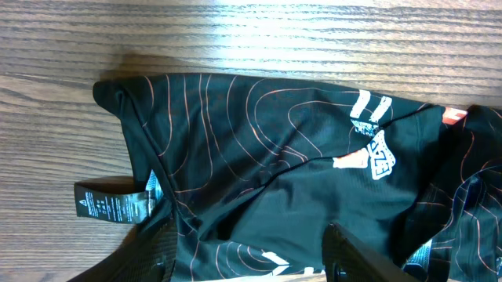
Question: Relative to the gripper, how far over to the left or right is the garment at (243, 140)? Reply in plain English.
Answer: Laterally, the garment lies away from the gripper tips by 5 millimetres left.

Question: How far ahead, along the approach direction, is the garment from the gripper fingers? Reply in plain English.
Answer: The forward offset of the garment from the gripper's fingertips along the gripper's pointing direction is 78 millimetres.

